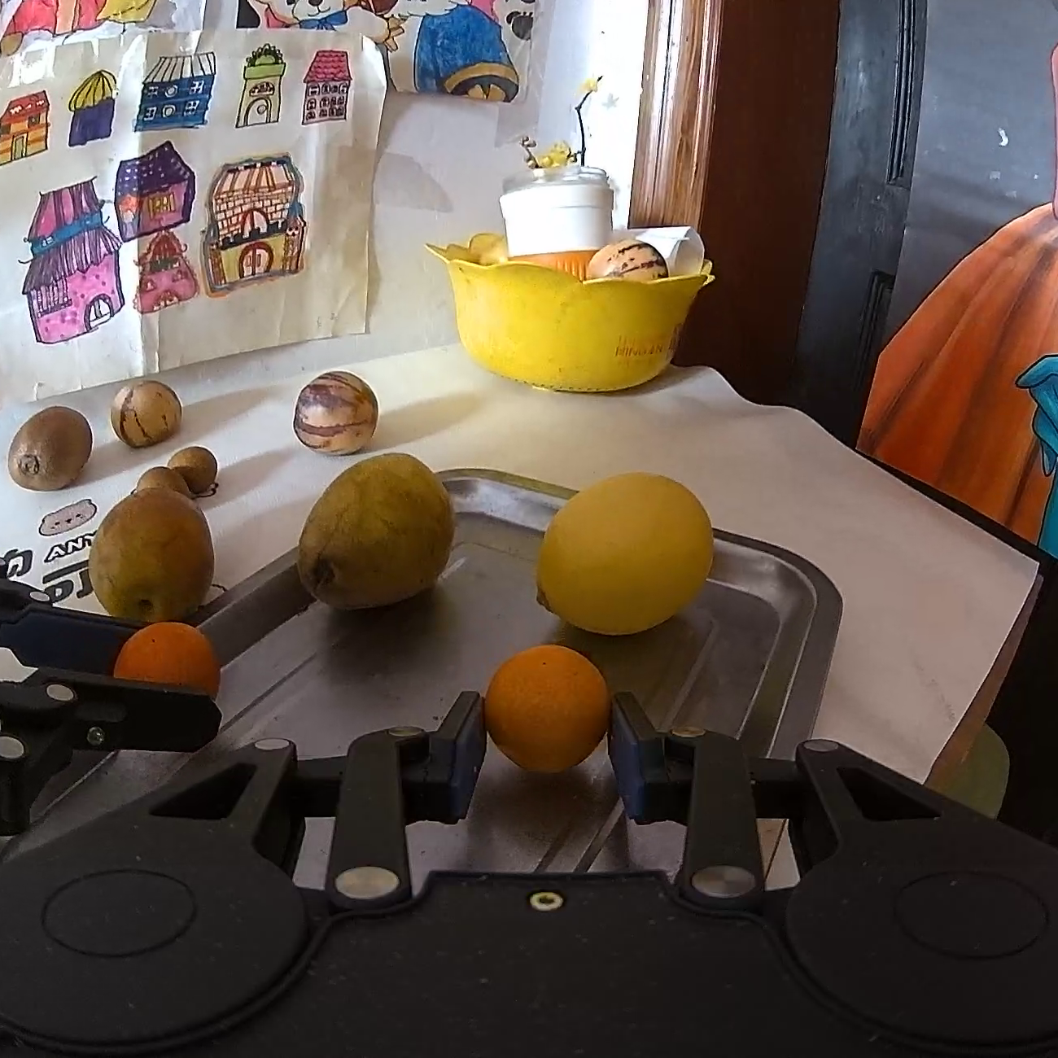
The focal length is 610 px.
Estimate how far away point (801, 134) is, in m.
0.46
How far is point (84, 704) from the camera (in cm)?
10.6
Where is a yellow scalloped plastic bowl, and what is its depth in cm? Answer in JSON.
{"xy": [532, 325], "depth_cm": 37.7}
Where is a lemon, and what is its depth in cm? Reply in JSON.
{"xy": [627, 548], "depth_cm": 18.7}
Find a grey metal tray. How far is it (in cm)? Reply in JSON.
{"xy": [741, 662], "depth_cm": 20.3}
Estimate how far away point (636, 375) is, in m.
0.41
